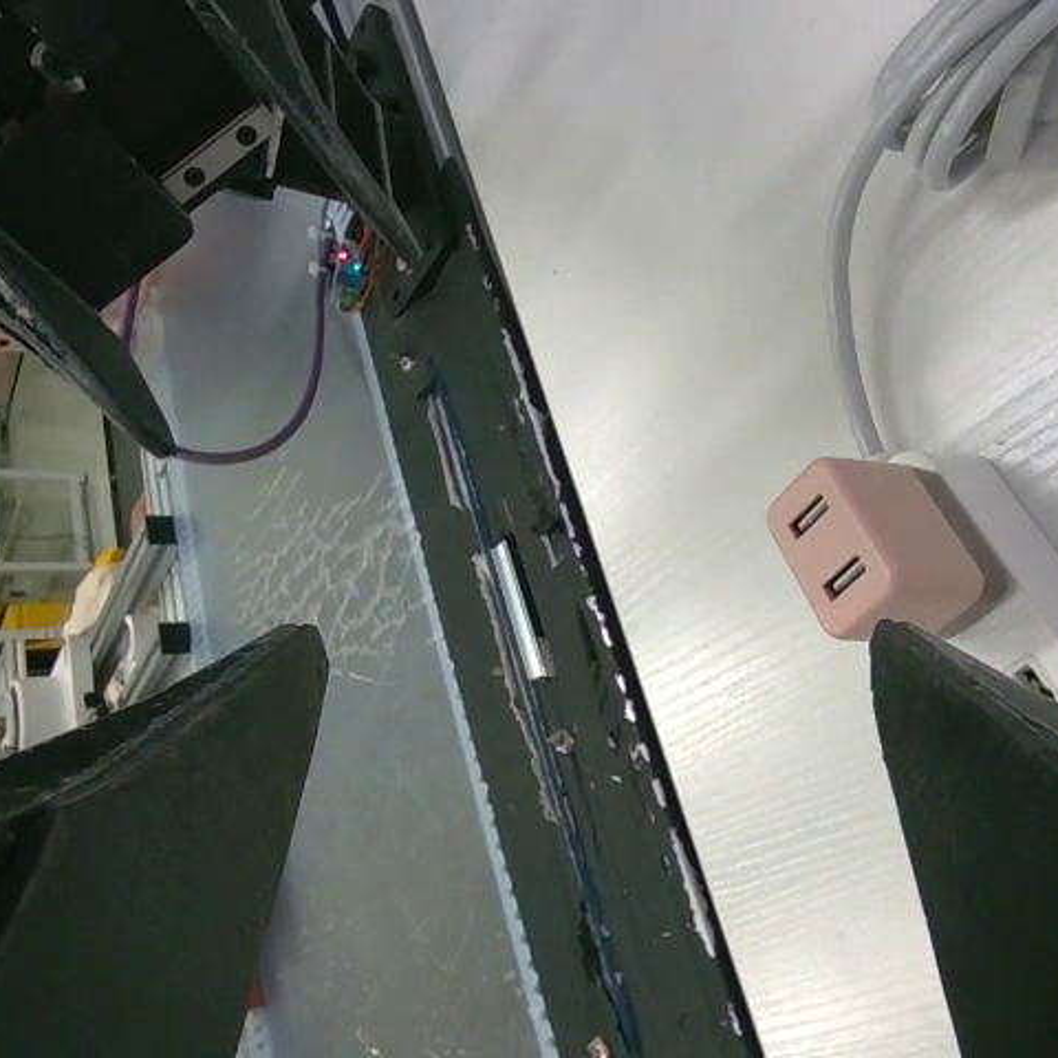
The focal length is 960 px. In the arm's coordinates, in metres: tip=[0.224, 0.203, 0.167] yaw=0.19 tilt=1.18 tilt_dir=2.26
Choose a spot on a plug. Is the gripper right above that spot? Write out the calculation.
Plug: pixel (869, 527)
Spot straight below the gripper: (991, 623)
Offset right in the picture ≈ -0.006 m
Offset up in the picture ≈ 0.022 m
Picture right, in the arm's axes = (cos(yaw), sin(yaw)) = (cos(0.19), sin(0.19)) = (0.982, 0.189)
Picture up, in the arm's axes = (-sin(yaw), cos(yaw)) = (-0.189, 0.982)
Move = offset right × picture right + offset up × picture up = -0.006 × (0.982, 0.189) + 0.022 × (-0.189, 0.982) = (-0.010, 0.020) m
Goal = tip + move = (0.224, 0.203) + (-0.010, 0.020) = (0.214, 0.223) m
Length of the move = √((-0.010)² + 0.020²) = 0.022 m
Lined up (within 0.02 m)? 0.022 ≥ 0.02, so no
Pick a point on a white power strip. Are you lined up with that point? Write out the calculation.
White power strip: pixel (1043, 638)
Spot straight below the gripper: (991, 623)
Offset right in the picture ≈ 0.013 m
Offset up in the picture ≈ -0.003 m
Picture right, in the arm's axes = (cos(yaw), sin(yaw)) = (cos(0.19), sin(0.19)) = (0.982, 0.189)
Picture up, in the arm's axes = (-sin(yaw), cos(yaw)) = (-0.189, 0.982)
Move = offset right × picture right + offset up × picture up = 0.013 × (0.982, 0.189) + (-0.003) × (-0.189, 0.982) = (0.013, 0.000) m
Goal = tip + move = (0.224, 0.203) + (0.013, 0.000) = (0.237, 0.203) m
Length of the move = √(0.013² + 0.000²) = 0.013 m
Lined up (within 0.02 m)? 0.013 < 0.02, so yes
